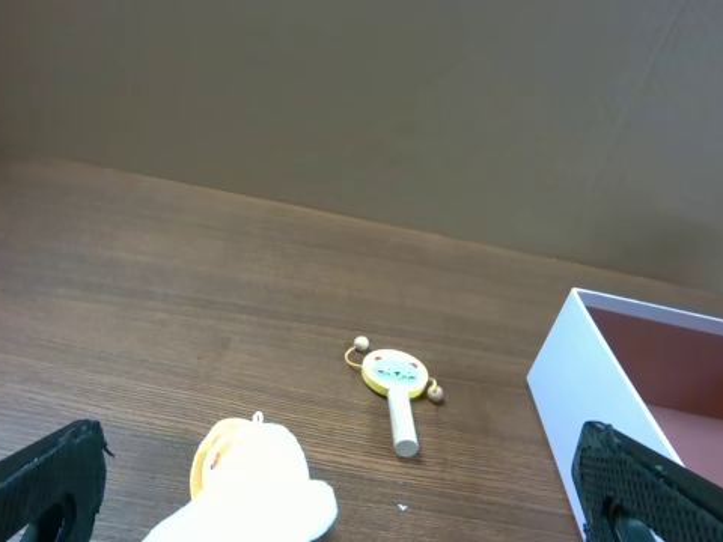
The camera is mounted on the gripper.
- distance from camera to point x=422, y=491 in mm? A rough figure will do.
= 291
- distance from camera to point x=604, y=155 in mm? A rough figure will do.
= 575
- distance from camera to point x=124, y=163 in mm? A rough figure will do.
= 601
